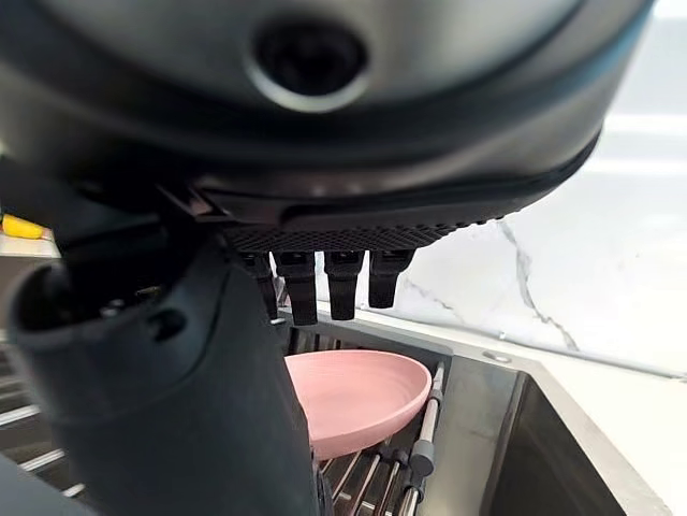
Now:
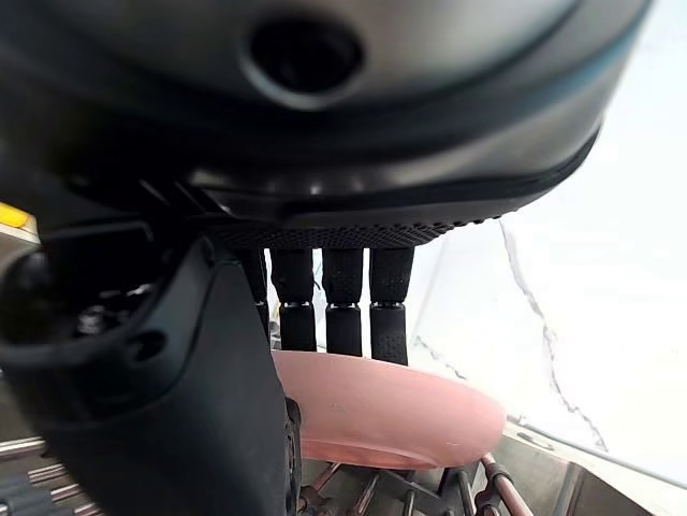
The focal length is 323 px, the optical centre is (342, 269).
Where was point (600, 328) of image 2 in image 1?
[571, 246]
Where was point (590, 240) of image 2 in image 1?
hidden
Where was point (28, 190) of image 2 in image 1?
on the gripper
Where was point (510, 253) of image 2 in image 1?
hidden
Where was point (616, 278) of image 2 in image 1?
[584, 198]
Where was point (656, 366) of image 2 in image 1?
[624, 272]
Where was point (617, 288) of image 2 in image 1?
[585, 207]
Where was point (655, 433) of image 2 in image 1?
[625, 330]
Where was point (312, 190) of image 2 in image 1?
on the gripper
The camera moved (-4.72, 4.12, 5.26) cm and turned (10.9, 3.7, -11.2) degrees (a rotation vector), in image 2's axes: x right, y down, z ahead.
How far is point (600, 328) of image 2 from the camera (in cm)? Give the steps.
Match in image 1: (571, 246)
Lens distortion: small
With the camera's turn undone = (571, 246) rotated by (-10.9, -3.7, 11.2) degrees = (539, 349)
Shift in x = 539 - 600 = -61 px
Pixels from centre = 539 - 342 = 197 px
Depth = (focal length * move right - pixels from centre * move ahead) / shift = (323 * (-4.72) - 197 * 5.26) / (-61) = (-1524.56 - 1036.22) / (-61) = -2560.78 / (-61) = 42.0 cm
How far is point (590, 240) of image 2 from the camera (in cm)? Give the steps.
Match in image 1: hidden, so can't triangulate
Depth ~ 44.0 cm
